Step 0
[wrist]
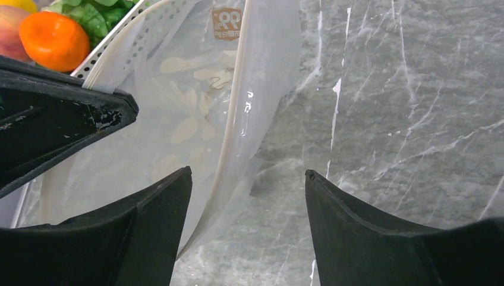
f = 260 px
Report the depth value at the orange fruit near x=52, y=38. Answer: 34.4 cm
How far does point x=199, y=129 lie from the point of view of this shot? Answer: 39.6 cm
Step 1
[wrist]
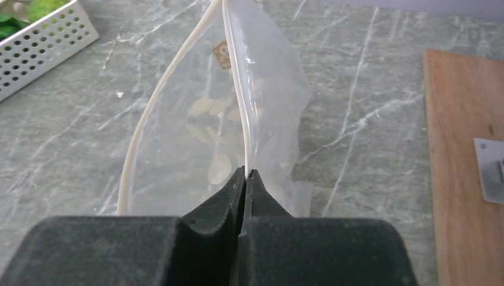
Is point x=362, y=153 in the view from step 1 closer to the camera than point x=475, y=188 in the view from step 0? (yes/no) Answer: No
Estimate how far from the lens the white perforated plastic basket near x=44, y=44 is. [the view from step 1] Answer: 41.0 cm
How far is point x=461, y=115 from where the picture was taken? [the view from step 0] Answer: 30.8 cm
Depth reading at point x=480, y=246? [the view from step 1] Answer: 34.5 cm
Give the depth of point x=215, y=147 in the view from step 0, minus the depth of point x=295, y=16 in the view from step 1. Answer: -12.7 cm
